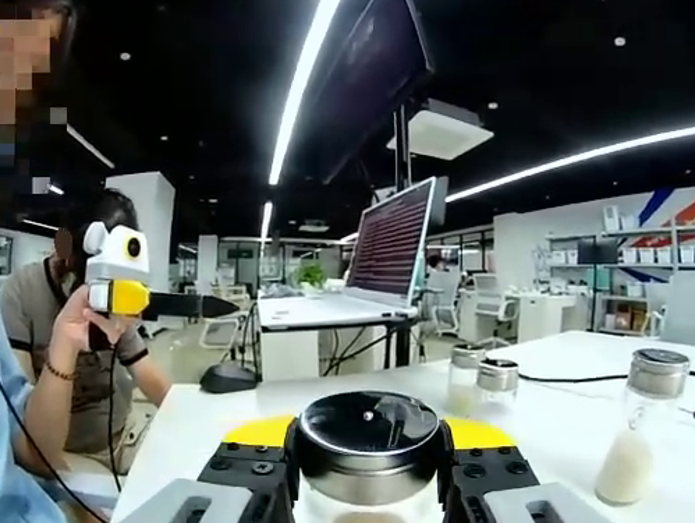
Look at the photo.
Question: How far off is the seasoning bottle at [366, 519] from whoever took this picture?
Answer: 7.2 cm

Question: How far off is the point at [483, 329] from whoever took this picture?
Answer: 350.8 cm

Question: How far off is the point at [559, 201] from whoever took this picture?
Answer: 410.0 cm

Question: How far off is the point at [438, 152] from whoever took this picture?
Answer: 343.7 cm

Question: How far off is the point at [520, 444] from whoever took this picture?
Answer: 23.0 cm

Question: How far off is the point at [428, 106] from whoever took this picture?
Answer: 255.5 cm

